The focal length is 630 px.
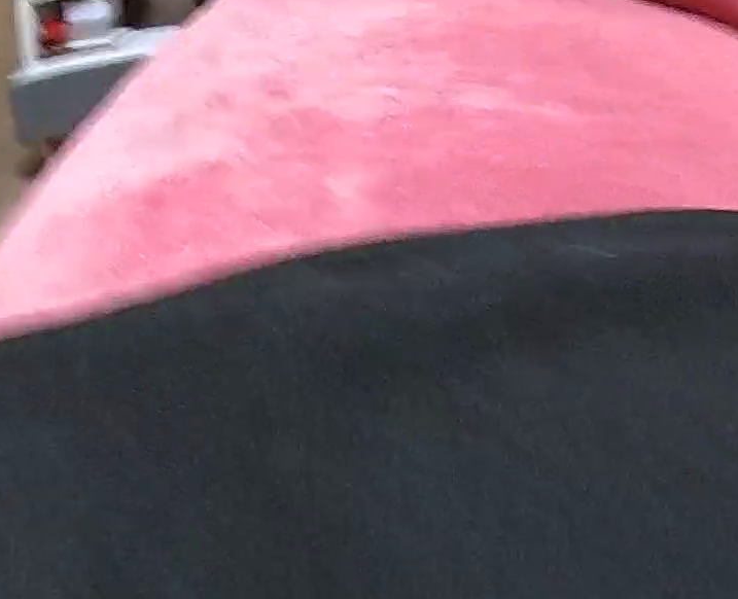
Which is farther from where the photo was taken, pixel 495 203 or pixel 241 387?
pixel 495 203

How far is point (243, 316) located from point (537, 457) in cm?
7.7

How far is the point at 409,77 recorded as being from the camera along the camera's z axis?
1.195ft

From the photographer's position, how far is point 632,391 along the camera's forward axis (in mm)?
136

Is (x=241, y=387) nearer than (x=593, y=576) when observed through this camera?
No

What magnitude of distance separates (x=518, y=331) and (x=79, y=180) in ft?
0.766

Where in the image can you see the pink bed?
(467,114)

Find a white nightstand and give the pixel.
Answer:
[105, 31]

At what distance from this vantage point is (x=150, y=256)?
0.730 ft

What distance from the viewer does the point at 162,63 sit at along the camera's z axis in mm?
435

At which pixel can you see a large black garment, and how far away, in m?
(518, 444), 0.127 m

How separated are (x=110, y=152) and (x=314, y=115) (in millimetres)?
105

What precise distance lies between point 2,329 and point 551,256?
184 mm

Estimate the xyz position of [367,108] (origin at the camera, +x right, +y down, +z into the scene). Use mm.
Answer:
(-4, -100, 323)

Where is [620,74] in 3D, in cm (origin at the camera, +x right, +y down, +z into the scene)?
(16.6, -17.0, 41.2)

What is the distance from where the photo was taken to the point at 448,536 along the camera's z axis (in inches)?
4.40

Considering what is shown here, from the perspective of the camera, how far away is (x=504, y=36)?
463mm

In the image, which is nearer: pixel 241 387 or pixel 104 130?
pixel 241 387

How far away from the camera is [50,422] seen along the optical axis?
0.137 m

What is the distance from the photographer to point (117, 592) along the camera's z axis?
0.347 ft
